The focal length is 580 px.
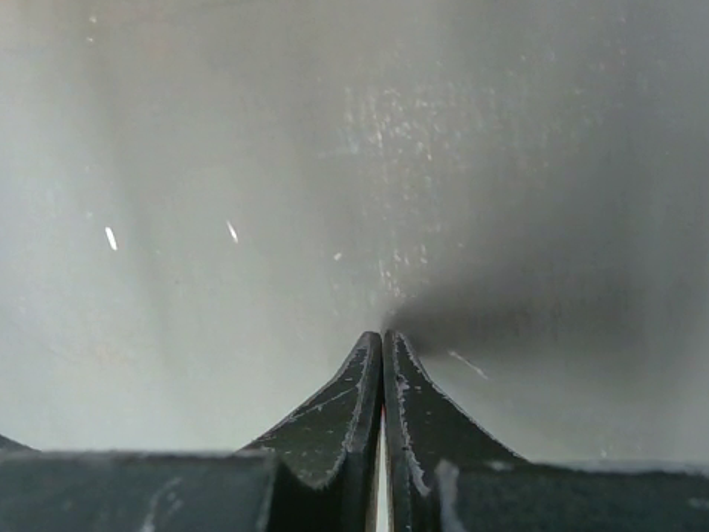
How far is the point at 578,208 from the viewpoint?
0.11 m

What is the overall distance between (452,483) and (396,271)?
0.368 feet

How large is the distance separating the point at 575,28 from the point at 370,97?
4.7 centimetres

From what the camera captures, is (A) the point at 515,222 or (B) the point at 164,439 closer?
(A) the point at 515,222

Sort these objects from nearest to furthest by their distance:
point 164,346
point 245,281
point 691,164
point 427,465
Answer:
point 427,465, point 691,164, point 245,281, point 164,346

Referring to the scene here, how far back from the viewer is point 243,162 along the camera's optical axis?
0.534 ft

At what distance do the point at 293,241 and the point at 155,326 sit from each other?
80mm

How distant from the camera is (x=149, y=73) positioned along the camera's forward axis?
173mm

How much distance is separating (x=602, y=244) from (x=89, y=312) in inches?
7.79

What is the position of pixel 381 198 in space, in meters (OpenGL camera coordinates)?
(0.007, 0.016, -0.140)

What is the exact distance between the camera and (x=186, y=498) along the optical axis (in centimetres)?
3.3

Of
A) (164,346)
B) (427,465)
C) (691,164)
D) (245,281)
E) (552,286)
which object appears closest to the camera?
(427,465)

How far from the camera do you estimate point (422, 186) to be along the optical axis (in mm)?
132

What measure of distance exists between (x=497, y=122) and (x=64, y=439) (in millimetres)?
266

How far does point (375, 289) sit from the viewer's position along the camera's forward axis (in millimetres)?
150

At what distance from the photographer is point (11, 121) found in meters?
0.22

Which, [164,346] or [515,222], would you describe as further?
[164,346]

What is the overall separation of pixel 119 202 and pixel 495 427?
14.2 cm

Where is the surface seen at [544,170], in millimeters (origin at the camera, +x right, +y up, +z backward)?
(38, 19, -115)

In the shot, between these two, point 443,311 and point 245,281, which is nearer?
point 443,311

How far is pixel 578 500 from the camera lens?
0.103 feet

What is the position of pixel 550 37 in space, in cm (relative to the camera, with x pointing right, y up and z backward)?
(3.7, 4.3, -10.7)

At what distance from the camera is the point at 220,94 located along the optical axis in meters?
0.16
